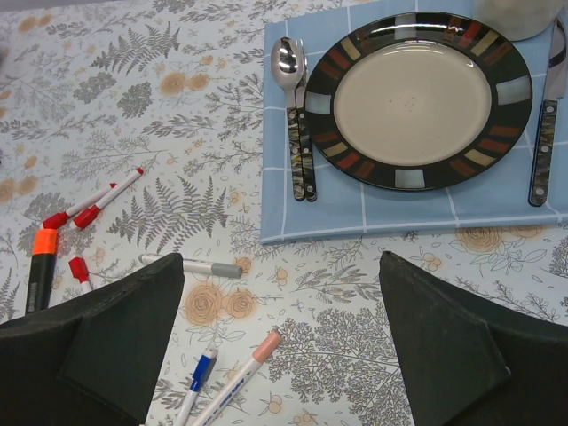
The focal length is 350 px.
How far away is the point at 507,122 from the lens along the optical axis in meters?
0.328

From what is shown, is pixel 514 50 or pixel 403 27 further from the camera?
pixel 403 27

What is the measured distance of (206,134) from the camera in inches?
17.36

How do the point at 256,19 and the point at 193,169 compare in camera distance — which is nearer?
the point at 193,169

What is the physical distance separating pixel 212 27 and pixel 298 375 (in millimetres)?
482

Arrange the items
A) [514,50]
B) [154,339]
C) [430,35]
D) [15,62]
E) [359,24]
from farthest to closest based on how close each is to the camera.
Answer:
[15,62] > [359,24] > [430,35] > [514,50] > [154,339]

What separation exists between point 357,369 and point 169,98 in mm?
411

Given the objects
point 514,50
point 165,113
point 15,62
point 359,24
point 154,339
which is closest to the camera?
point 154,339

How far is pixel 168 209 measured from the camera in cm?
41.4

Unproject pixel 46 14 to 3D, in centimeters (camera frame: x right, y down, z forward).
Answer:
(-43.6, -37.1, 63.2)

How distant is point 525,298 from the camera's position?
29.4cm

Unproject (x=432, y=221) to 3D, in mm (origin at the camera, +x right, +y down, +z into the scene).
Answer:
(137, 4, 322)

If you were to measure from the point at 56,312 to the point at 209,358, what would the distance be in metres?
0.269

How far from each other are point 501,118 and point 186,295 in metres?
0.362

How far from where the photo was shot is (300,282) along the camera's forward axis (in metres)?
0.346

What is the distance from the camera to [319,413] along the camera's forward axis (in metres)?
0.302

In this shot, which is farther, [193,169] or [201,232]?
[193,169]

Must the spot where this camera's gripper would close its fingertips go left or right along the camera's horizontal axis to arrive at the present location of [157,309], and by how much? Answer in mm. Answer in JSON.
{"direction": "left", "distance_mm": 42}

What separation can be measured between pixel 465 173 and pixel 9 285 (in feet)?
1.764

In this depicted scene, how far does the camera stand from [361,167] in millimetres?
348

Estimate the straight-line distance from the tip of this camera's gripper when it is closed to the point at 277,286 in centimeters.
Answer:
20.7

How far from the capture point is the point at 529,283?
29.8 centimetres

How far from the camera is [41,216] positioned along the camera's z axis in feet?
1.505

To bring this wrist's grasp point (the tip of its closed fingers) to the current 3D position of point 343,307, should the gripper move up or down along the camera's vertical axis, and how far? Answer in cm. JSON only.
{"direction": "down", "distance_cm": 6.6}

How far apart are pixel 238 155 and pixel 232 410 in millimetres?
270

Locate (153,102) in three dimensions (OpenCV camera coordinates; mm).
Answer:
(-182, -160, 484)

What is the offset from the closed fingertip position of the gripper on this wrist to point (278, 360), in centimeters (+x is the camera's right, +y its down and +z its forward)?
(-0.4, 11.5, 17.6)
